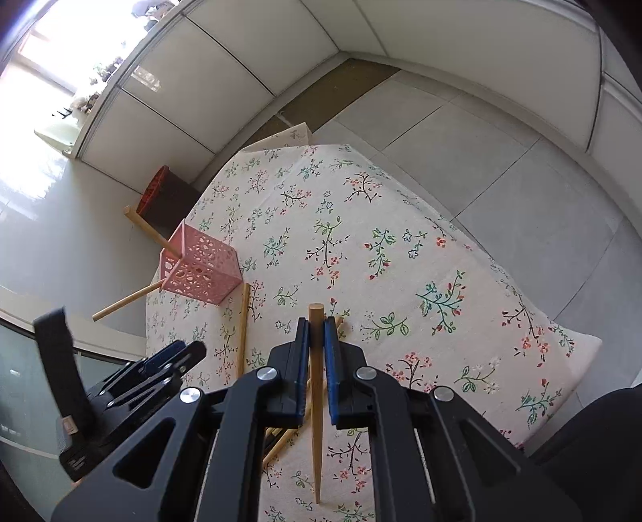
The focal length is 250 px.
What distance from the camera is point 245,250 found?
1.187ft

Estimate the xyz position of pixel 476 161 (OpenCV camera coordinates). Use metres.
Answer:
(0.378, -0.246, 0.459)

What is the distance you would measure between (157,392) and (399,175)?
2.050 feet

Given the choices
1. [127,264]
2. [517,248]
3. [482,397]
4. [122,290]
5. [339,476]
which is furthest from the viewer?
[127,264]

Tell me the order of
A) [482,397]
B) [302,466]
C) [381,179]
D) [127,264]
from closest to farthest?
1. [482,397]
2. [302,466]
3. [381,179]
4. [127,264]

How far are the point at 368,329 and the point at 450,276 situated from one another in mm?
89

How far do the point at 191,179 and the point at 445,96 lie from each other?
117.9cm

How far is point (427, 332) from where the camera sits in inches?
7.48

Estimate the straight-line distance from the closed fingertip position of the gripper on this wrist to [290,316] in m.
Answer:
0.150

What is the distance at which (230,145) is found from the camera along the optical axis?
106.9 cm

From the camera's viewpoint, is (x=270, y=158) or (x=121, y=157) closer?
(x=270, y=158)

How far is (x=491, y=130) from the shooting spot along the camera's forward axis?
0.449m

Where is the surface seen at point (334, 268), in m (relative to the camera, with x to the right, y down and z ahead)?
(0.019, 0.003, 0.265)

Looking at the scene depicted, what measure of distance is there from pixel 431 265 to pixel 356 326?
0.090m

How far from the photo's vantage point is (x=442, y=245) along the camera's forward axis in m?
0.206

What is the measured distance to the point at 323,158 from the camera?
33.6cm

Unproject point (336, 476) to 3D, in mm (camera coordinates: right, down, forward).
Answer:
(19, 209, 179)

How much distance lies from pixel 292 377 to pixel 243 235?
1.096 feet

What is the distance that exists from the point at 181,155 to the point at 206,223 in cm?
80.8

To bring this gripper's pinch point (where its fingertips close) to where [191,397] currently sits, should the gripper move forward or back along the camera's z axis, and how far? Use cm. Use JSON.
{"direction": "back", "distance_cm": 7.1}

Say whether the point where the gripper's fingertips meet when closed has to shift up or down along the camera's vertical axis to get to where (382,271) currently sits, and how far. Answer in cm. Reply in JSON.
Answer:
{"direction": "up", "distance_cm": 3.1}

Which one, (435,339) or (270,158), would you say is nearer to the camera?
(435,339)

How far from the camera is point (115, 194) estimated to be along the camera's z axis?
82.8 centimetres

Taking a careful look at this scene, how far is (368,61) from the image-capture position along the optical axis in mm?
833

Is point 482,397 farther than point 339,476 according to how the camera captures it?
No

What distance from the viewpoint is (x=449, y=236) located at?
210 mm

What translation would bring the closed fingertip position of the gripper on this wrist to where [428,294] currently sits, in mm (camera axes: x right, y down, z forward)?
(96, -11, 71)
